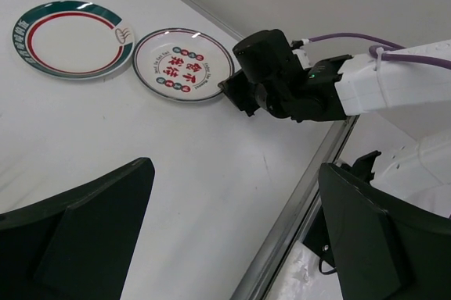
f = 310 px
<question>Looking at this photo directly, which side of the picture is the green-rimmed plate at pixel (x=68, y=39) on, left or right?</question>
<answer>left</answer>
<question>Suppose a toy car drives from the green-rimmed plate at pixel (x=68, y=39) straight to the photo's left side. Does it have to cross the middle of the photo?</question>
<answer>no</answer>
